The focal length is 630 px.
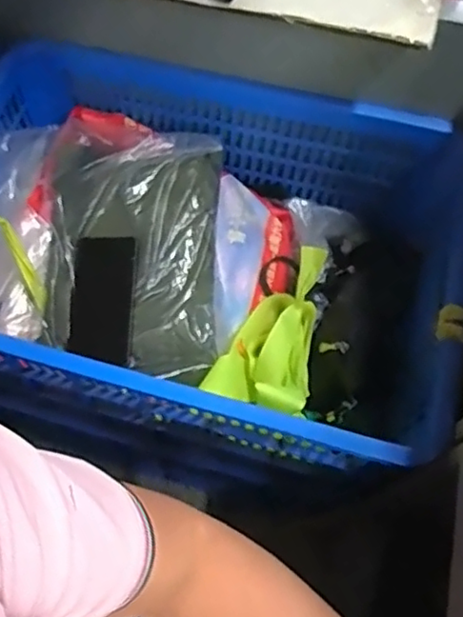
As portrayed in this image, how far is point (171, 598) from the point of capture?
0.376 meters

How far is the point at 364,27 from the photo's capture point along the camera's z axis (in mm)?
611

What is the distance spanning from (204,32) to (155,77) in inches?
5.19

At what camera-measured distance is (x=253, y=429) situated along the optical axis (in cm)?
69.9

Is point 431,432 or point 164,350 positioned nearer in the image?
point 431,432

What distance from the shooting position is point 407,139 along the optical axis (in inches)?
30.35

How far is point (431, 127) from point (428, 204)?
112 mm

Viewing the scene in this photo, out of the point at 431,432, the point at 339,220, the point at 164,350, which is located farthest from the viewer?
the point at 339,220

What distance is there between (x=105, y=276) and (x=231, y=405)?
0.841 ft

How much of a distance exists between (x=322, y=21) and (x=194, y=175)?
0.253 m

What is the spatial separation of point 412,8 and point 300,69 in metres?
0.296

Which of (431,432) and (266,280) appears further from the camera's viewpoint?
(266,280)

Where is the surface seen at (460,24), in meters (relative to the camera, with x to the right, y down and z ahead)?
(0.229, -0.286, 0.635)

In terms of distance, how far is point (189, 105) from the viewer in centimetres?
82.6

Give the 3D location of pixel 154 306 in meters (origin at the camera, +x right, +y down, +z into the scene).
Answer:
(-0.095, -0.003, 0.764)

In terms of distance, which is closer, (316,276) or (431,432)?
(431,432)

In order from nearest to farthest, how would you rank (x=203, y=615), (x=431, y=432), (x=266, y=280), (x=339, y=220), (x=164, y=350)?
(x=203, y=615) < (x=431, y=432) < (x=164, y=350) < (x=266, y=280) < (x=339, y=220)

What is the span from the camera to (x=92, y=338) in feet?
2.467

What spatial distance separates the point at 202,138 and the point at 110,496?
0.583 m

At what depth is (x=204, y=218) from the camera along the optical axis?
79.3 cm

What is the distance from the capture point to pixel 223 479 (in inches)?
35.98

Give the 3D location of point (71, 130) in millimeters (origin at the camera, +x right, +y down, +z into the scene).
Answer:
(-223, -248, 850)

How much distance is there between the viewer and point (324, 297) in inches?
35.13
